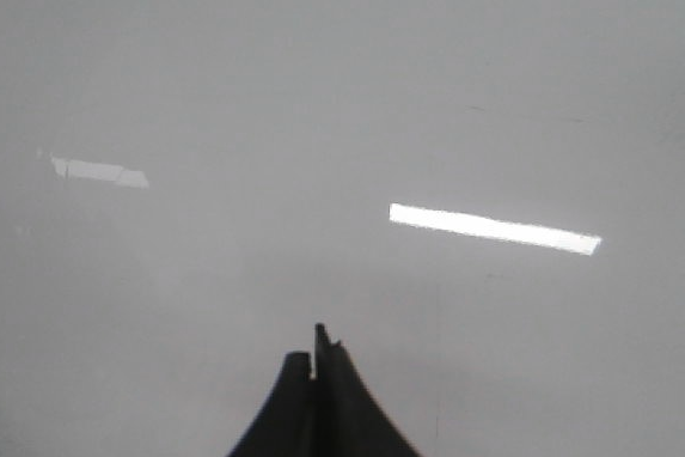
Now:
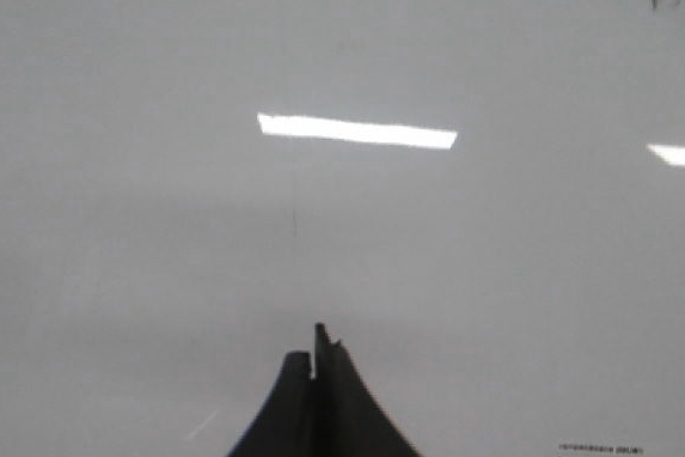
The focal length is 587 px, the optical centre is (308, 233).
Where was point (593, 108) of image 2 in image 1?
out of view
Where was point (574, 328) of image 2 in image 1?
out of view
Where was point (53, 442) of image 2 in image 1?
out of view
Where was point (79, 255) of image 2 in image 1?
hidden
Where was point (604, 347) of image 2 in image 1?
out of view
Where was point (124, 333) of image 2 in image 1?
out of view
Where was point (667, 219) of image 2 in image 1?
out of view
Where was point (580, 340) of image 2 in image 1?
out of view
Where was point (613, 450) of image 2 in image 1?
out of view
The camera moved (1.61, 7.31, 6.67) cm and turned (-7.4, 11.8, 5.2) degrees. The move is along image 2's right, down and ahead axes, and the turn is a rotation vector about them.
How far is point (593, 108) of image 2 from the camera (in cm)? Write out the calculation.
Match in image 1: out of view, so can't triangulate
Depth by eye: about 30.6 cm
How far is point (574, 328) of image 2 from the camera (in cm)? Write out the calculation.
Match in image 1: out of view, so can't triangulate
Depth by eye: about 31.8 cm
